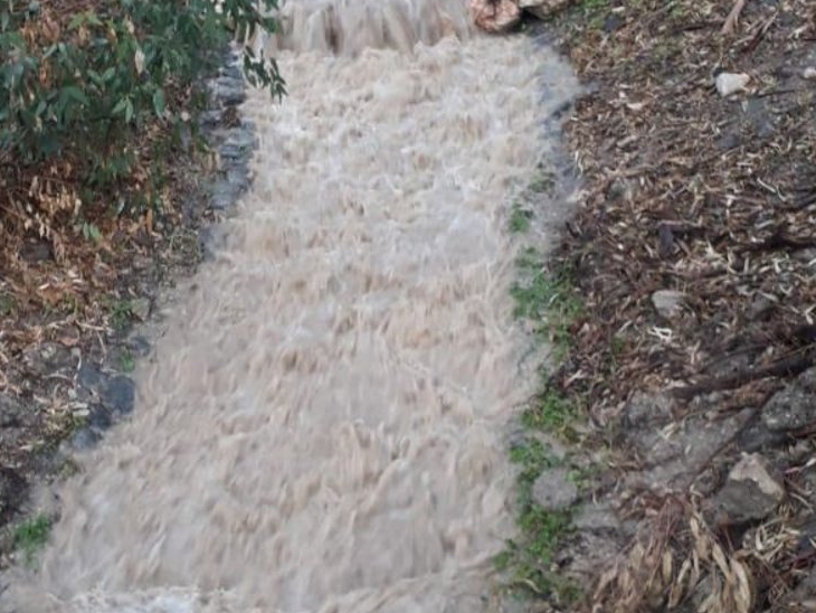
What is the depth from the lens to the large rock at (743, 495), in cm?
431.6
